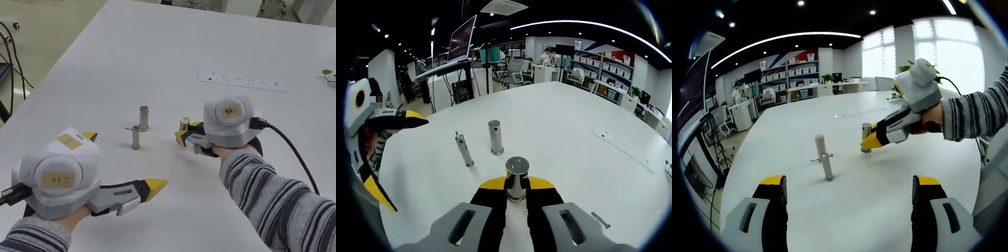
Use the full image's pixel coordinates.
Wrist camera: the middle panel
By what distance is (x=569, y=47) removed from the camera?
247.0 centimetres

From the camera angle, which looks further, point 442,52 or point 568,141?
point 442,52

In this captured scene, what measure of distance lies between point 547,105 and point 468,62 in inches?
14.62

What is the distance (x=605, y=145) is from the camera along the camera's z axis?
214 millimetres

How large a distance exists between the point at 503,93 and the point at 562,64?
3540 millimetres

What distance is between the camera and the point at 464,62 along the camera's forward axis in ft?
1.255

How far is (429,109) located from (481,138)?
8.960ft

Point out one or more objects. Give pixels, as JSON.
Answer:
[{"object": "loose cotter pin", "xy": [598, 219]}]

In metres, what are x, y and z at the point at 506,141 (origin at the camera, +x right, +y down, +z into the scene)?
(-0.008, 0.026, 0.238)

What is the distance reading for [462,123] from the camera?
298mm

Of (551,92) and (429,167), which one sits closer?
(429,167)

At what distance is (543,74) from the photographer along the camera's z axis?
114.44 inches

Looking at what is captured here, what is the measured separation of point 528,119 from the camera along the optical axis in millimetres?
313

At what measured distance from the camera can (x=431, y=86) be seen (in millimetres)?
1332

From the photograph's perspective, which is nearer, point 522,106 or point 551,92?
point 522,106

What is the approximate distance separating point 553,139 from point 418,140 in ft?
1.157

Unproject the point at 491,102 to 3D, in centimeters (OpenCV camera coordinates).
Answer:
(-7.4, -10.3, 41.9)

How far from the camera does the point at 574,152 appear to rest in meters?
0.205
